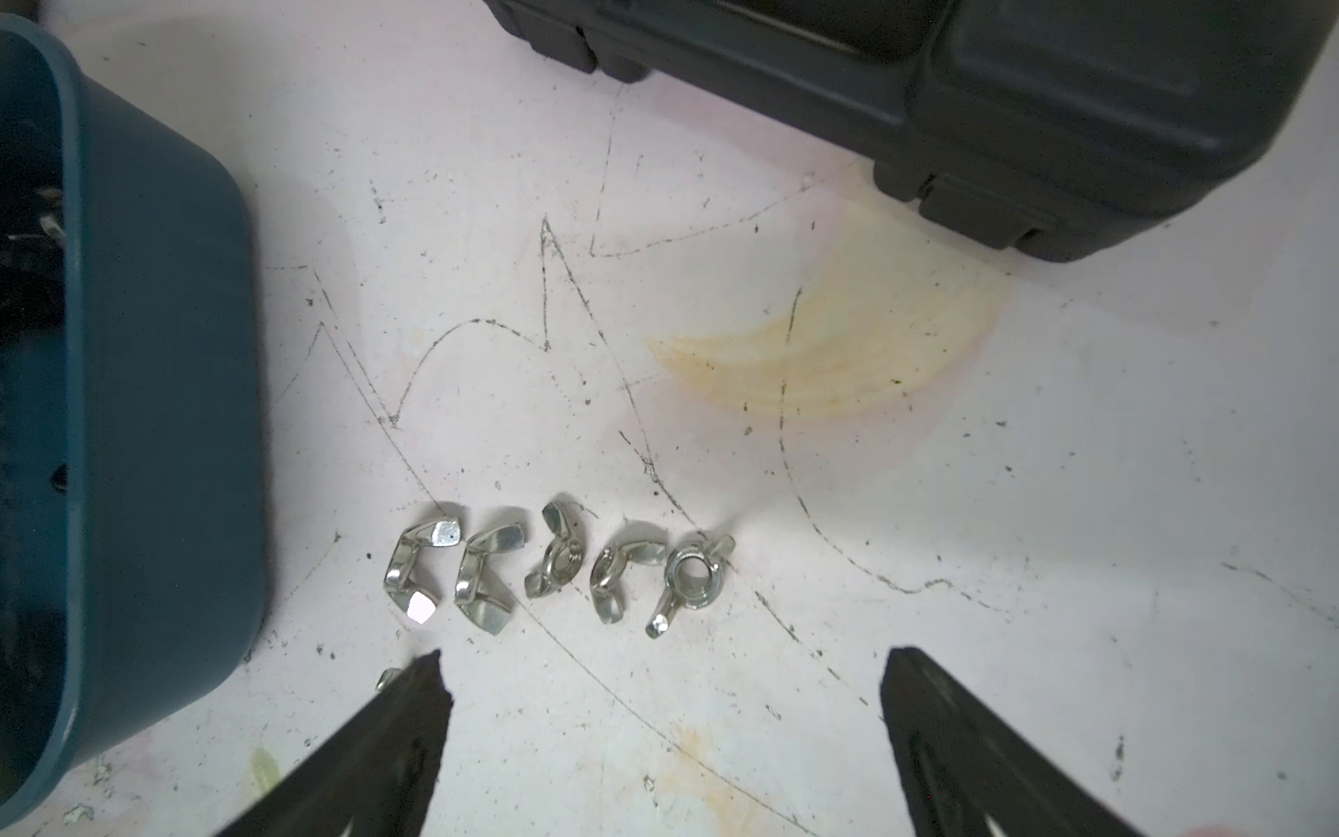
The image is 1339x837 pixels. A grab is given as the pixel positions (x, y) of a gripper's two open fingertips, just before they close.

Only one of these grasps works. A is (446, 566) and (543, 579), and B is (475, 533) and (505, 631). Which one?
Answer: A

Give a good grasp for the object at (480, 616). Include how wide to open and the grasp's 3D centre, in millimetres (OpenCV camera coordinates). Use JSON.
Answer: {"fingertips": [[448, 566], [540, 584]], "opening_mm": 38, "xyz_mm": [-64, 58, 177]}

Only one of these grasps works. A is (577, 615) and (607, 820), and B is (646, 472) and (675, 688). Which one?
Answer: B

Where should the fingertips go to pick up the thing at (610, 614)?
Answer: [[655, 505], [669, 655]]

